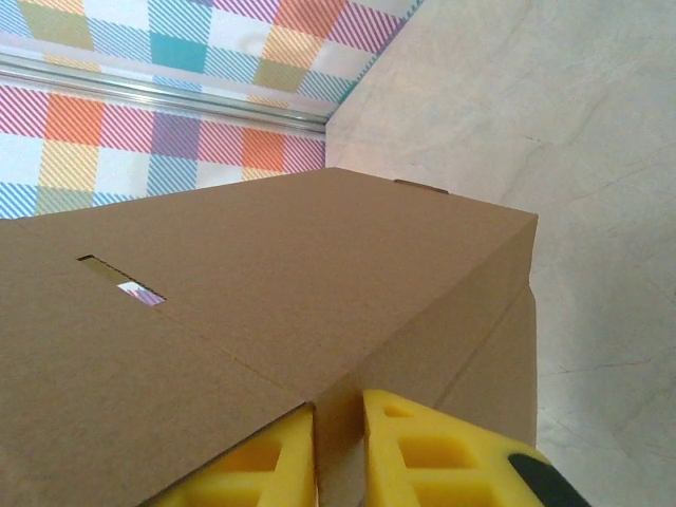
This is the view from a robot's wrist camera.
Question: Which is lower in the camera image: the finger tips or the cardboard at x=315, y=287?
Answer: the finger tips

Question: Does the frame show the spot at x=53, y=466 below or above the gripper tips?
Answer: below

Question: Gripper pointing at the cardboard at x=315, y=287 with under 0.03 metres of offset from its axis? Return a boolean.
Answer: true

